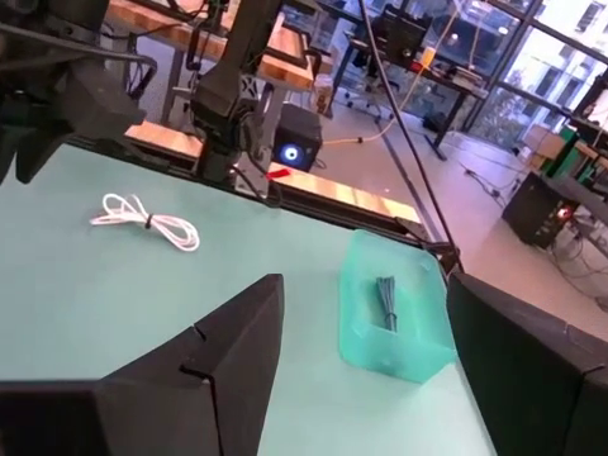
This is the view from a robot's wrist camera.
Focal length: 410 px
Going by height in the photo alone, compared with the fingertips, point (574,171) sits higher.
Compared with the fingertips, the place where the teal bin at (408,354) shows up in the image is lower.
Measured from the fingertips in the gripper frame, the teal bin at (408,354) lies 64 mm to the right, 226 mm down and 262 mm forward.
